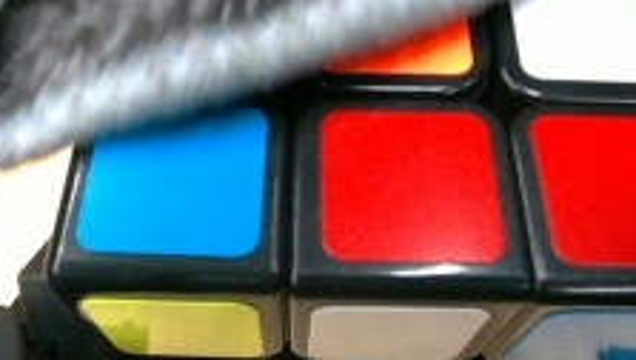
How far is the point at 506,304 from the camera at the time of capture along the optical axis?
0.061 metres

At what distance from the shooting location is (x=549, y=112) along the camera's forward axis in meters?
0.069

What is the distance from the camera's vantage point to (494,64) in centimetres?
7.3

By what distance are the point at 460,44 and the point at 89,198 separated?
4.5 cm

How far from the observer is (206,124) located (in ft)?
0.217

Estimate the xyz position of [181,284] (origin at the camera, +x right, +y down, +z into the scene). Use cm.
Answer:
(-1.3, 1.0, 6.0)

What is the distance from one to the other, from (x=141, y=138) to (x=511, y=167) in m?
0.039

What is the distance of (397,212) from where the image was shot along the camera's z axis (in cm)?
6.3

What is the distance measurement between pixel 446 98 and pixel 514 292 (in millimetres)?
24

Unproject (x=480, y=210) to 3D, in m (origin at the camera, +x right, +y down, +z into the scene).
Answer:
(0.017, 0.003, 0.063)

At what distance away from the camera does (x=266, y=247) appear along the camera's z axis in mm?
60

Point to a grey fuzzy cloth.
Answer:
(135, 10)

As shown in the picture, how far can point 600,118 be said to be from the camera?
69 mm

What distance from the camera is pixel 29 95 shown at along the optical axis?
6.6cm

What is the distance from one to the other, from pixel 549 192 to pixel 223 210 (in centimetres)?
3.3
